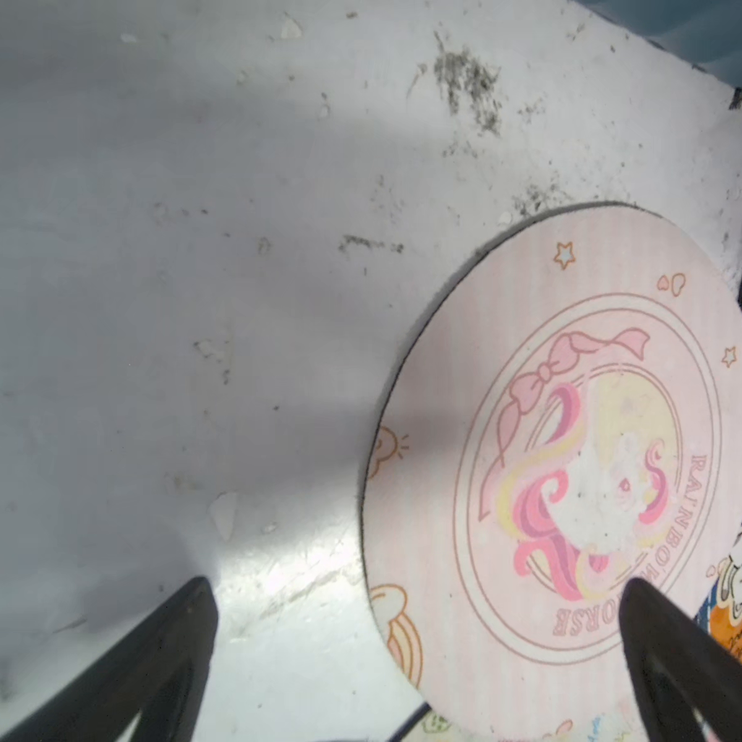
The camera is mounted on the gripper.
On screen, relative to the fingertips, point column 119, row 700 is lower.
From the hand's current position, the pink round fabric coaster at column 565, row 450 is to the right.
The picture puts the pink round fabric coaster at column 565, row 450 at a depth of 0.141 meters.
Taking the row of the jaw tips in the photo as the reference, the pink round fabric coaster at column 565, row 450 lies above it.
